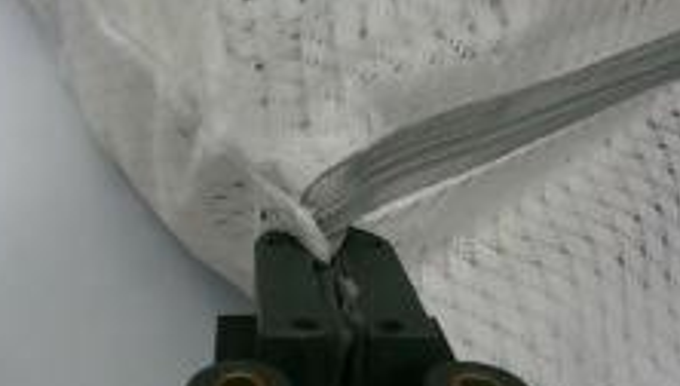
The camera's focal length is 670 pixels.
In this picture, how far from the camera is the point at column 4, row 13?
24.7 cm.

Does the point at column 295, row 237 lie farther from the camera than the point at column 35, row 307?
No.

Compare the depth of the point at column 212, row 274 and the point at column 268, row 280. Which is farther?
The point at column 212, row 274.

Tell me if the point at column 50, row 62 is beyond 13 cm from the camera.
Yes.

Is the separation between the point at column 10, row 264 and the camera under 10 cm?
No.

